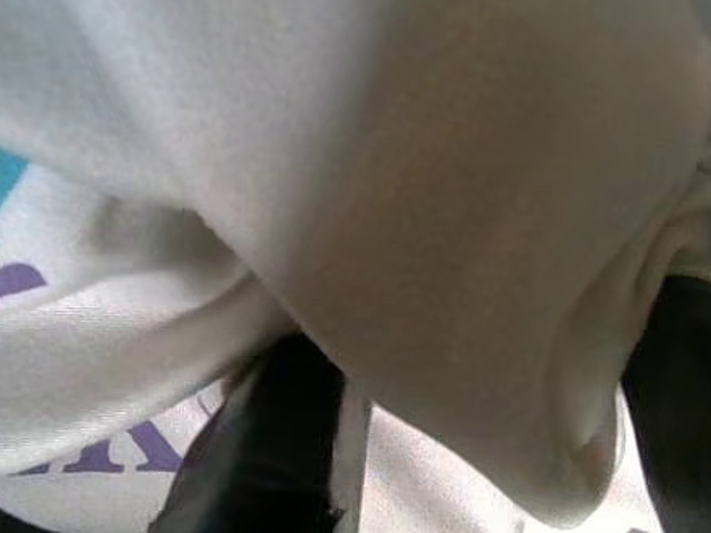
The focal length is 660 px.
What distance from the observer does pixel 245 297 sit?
0.232 ft

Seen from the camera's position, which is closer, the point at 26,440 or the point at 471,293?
the point at 471,293

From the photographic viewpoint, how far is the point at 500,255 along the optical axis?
0.200 ft

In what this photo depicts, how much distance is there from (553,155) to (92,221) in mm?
49

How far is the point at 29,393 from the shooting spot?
0.264 ft

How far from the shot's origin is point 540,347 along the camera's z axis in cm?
6.5

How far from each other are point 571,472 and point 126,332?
54 millimetres

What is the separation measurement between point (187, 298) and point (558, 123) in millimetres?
43

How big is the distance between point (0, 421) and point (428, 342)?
55 millimetres

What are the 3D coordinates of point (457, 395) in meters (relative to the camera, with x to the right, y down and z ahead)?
(0.010, 0.013, 0.064)

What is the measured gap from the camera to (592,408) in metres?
0.07

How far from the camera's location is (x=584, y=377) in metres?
0.07

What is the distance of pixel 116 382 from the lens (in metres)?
0.08

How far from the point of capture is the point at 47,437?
81mm

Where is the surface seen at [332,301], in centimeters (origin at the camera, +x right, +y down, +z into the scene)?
(-0.2, 0.3, 6.1)

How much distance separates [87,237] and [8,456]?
3.0 cm

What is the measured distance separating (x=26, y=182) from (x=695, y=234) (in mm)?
75

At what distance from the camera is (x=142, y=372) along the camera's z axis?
77 mm

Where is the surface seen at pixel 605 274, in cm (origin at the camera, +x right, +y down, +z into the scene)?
(2.7, 0.1, 6.8)

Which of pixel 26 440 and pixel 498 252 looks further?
pixel 26 440
